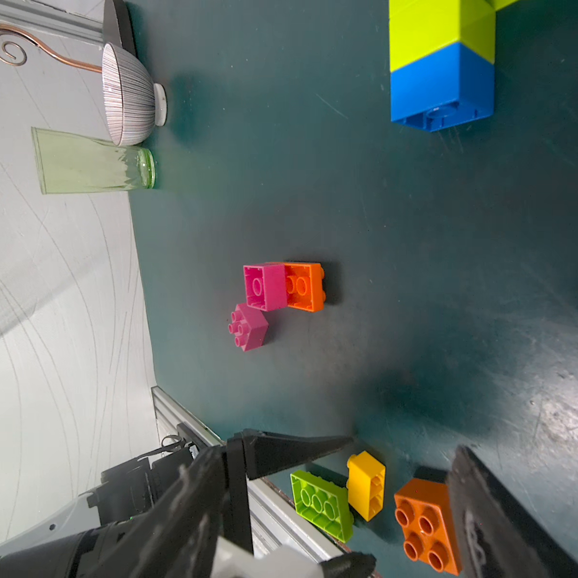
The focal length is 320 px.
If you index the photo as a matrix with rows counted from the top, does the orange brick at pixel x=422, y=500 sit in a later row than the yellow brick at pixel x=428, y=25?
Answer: yes
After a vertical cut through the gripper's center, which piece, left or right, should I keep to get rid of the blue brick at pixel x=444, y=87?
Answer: left
